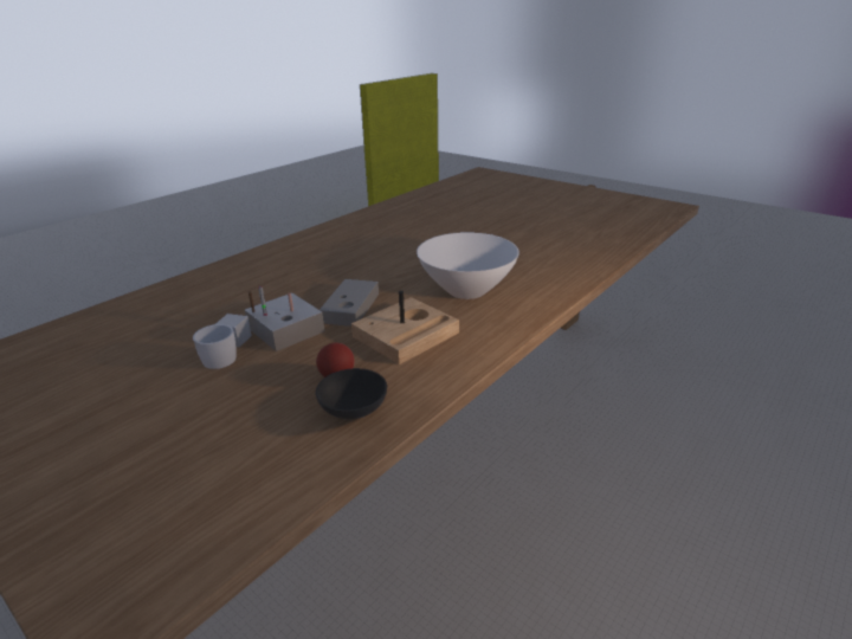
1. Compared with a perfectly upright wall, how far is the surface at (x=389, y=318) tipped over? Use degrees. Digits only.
90
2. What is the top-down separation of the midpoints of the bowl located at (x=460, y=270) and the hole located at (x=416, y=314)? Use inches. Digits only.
7.9
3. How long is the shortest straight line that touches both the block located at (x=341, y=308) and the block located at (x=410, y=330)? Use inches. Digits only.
1.0
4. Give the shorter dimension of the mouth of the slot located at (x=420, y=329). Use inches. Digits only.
1.0
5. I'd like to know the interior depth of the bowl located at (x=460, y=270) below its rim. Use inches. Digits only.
3.7
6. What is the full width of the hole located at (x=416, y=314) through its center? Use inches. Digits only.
2.0
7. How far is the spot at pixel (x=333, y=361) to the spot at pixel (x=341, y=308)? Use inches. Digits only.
9.1
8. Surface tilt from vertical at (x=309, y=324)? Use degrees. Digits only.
1
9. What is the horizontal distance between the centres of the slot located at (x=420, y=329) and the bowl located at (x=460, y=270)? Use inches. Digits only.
9.8
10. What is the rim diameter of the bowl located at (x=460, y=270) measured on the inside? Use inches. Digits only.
8.7
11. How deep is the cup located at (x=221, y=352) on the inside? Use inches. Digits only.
2.2
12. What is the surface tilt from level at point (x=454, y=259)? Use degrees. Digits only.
52
